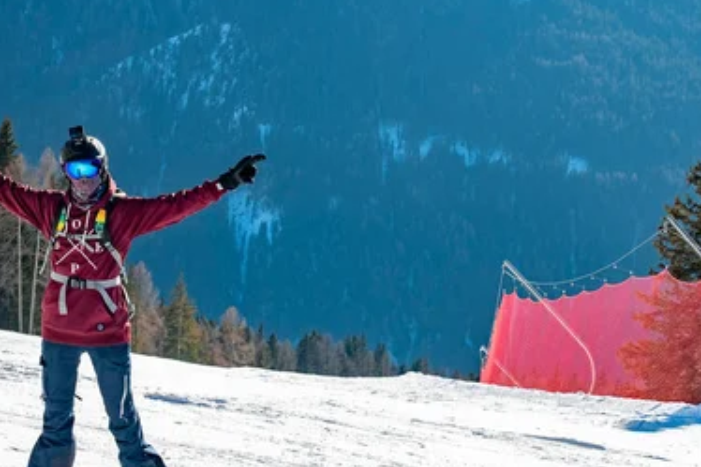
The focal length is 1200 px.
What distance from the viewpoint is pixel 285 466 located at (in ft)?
25.3

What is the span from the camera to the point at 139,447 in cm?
584

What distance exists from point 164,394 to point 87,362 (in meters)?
2.09

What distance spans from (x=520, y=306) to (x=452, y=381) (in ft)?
22.4

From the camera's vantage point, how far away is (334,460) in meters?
8.20

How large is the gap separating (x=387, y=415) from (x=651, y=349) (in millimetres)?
7353

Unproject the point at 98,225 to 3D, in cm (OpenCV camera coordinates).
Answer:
(-122, -4, 575)

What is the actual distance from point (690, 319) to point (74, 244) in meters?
12.9

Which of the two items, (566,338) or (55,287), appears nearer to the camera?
(55,287)

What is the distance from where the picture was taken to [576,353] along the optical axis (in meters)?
20.0

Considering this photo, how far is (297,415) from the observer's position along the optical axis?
409 inches

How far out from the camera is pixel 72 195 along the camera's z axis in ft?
19.1

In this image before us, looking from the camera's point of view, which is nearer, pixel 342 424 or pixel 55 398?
pixel 55 398

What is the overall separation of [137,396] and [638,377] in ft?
32.0

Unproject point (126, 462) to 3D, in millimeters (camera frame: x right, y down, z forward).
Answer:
(-1092, 1116, 5818)

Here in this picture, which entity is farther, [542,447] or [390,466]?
[542,447]

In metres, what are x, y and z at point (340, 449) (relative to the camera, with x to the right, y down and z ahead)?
(-0.08, 1.57, 8.76)

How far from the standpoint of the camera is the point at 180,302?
259 feet

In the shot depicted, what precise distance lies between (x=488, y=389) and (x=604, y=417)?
225 cm

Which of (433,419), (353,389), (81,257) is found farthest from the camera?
(353,389)

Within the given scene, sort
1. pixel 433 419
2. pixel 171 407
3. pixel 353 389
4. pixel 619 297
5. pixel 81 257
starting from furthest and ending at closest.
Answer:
pixel 619 297
pixel 353 389
pixel 433 419
pixel 171 407
pixel 81 257

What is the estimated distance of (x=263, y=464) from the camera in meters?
7.68

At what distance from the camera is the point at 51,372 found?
579 cm
